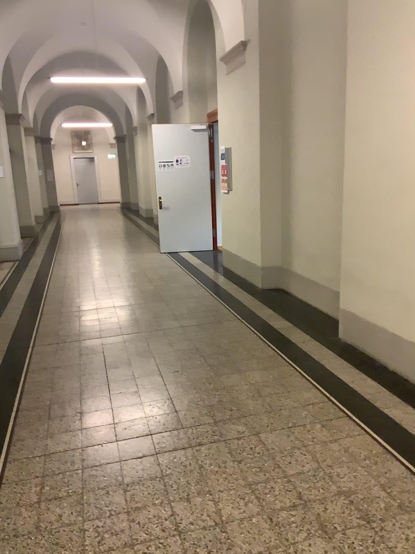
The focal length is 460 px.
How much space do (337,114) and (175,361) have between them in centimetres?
275

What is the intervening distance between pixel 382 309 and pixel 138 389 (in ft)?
6.35

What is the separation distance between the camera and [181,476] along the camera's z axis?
7.73 feet

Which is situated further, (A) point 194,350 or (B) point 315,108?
(B) point 315,108

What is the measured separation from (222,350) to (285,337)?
0.63 metres

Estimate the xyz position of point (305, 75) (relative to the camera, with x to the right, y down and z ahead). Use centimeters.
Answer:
(102, -203, 477)

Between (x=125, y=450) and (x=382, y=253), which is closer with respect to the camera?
(x=125, y=450)

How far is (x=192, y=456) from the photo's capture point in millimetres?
2512

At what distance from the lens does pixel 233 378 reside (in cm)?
342

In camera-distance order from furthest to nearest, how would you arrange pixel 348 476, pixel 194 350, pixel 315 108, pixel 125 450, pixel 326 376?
1. pixel 315 108
2. pixel 194 350
3. pixel 326 376
4. pixel 125 450
5. pixel 348 476

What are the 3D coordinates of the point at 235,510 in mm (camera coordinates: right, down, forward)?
(134, 1105, 2113)

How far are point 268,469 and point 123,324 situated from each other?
8.61 feet

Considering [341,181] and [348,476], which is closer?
[348,476]

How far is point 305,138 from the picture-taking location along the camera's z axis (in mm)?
4918

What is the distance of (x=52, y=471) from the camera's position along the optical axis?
2.42m

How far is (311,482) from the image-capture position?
7.45 ft

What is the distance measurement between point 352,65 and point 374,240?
139 cm

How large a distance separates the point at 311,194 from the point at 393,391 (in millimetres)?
2471

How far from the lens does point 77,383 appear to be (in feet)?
11.2

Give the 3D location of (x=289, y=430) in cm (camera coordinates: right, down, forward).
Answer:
(49, 95, 272)

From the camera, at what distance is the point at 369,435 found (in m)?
2.63

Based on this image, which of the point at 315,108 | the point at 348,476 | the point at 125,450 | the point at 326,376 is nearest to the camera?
the point at 348,476

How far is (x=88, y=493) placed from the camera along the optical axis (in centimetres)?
224
